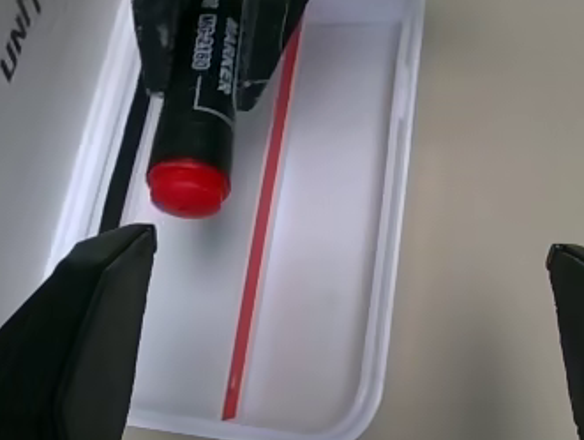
The camera sees the marker at (205, 37) at a depth of 16 cm.
The spot at pixel (501, 193) is at a depth of 20 cm.
The z-distance from the camera to the spot at pixel (136, 414) is 19 cm.
The spot at pixel (463, 131) lies at roughly 21 cm from the camera.
Going straight from the marker at (205, 37) to the spot at pixel (501, 193) covers 9 cm.
The depth of the spot at pixel (341, 273) is 20 cm.
